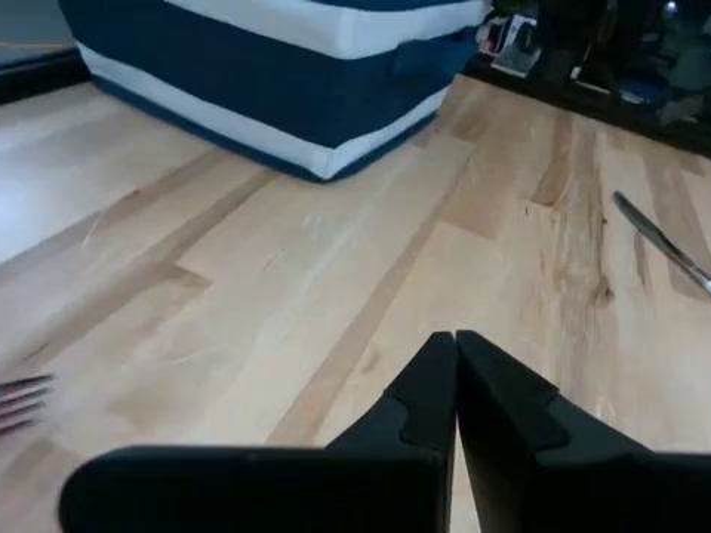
Would you say the spot at pixel (387, 27) lies more than 50 centimeters from where the camera is?
Answer: No
distance the spot at pixel (636, 165) and the spot at pixel (399, 329)
Round it.
Answer: The spot at pixel (636, 165) and the spot at pixel (399, 329) are 41 centimeters apart.
Could you figure out which of the spot at pixel (547, 286) and the spot at pixel (399, 329) is farther away?
Answer: Of the spot at pixel (547, 286) and the spot at pixel (399, 329), the more distant from the viewpoint is the spot at pixel (547, 286).
How far into the scene is the spot at pixel (636, 165), counting from the camera? Round it.
Answer: Seen from the camera, the spot at pixel (636, 165) lies at a depth of 51 centimeters.
Which is further into the scene, the spot at pixel (34, 410) or the spot at pixel (459, 176)?
Answer: Of the spot at pixel (34, 410) and the spot at pixel (459, 176), the more distant from the viewpoint is the spot at pixel (459, 176).
what is distance of the spot at pixel (120, 37) to the camera
Round it.
Answer: The camera sees the spot at pixel (120, 37) at a depth of 35 centimeters.
Q: distance between the spot at pixel (387, 27) and the spot at pixel (547, 286)? Round it.
Answer: Measured point to point, the spot at pixel (387, 27) and the spot at pixel (547, 286) are 20 centimeters apart.
